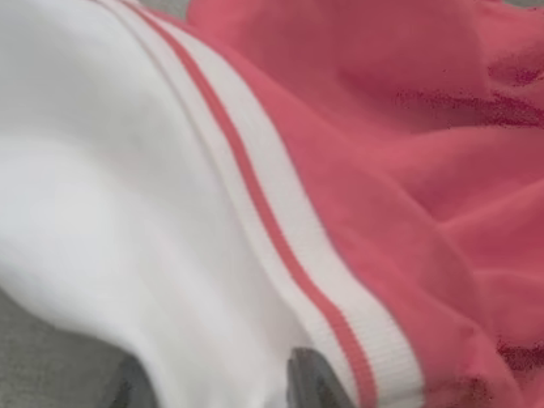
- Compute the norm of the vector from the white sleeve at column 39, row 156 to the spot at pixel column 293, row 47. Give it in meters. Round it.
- 0.09 meters
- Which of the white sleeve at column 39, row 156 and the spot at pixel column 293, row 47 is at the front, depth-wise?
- The white sleeve at column 39, row 156
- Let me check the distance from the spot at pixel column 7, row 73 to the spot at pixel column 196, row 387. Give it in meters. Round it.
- 0.07 meters
